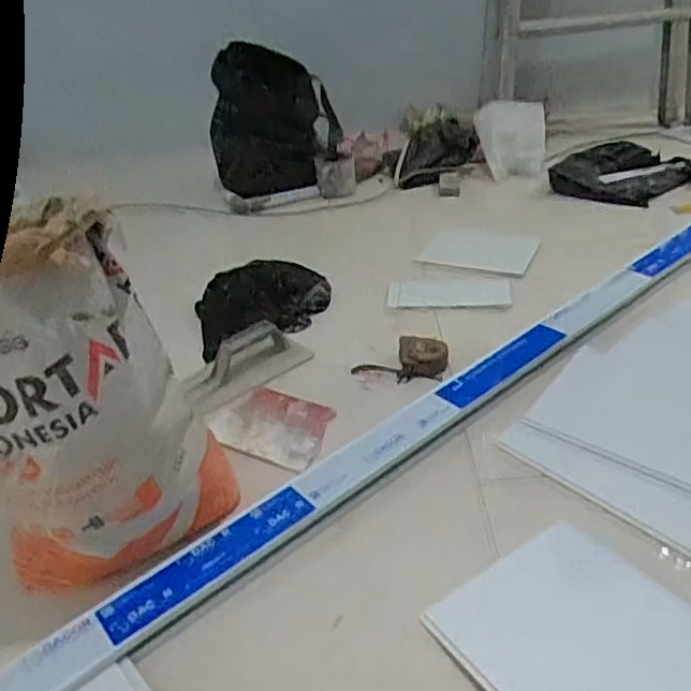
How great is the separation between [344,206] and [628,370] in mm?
782

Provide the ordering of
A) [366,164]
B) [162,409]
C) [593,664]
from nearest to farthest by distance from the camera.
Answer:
[593,664] < [162,409] < [366,164]

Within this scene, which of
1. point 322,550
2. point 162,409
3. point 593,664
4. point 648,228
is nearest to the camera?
point 593,664

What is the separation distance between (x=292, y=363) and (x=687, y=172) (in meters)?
1.043

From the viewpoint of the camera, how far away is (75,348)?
1.787ft

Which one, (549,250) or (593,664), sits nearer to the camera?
(593,664)

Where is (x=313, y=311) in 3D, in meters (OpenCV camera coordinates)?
(-0.055, -0.059, 1.140)

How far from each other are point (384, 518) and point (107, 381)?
37.0 centimetres

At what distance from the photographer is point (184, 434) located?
2.323ft

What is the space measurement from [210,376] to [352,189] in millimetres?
743

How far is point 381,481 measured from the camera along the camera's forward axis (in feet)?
2.593

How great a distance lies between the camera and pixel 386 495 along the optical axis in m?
0.789

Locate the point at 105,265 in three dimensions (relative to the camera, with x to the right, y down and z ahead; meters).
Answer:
(-0.223, -0.074, 0.610)

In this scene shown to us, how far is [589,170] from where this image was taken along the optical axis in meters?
1.535

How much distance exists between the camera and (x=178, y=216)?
151.1 cm

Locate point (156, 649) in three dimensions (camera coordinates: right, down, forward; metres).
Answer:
(-0.179, 0.288, 0.620)

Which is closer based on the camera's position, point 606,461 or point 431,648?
point 431,648

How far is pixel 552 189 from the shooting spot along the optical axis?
152.9 cm

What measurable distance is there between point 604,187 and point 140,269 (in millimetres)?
1091

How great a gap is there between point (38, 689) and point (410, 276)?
87.5 cm

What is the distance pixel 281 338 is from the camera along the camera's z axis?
3.443 ft

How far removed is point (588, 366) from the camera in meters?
1.007

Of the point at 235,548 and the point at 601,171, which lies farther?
the point at 601,171
